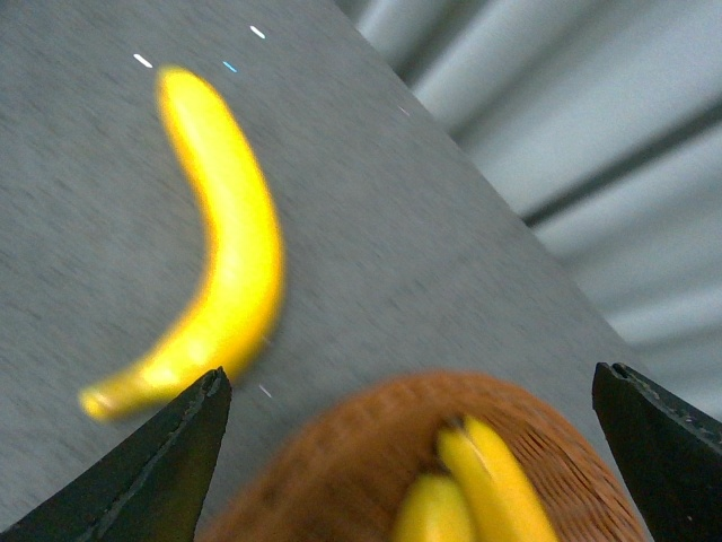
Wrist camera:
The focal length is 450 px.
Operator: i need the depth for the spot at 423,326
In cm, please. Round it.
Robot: Estimated at 32 centimetres.
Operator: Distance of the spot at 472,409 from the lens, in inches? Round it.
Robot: Approximately 9 inches.
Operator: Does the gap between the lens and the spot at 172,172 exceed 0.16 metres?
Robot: yes
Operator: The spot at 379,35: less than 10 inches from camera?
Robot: no
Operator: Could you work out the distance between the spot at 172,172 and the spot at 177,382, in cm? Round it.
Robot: Roughly 13 centimetres.
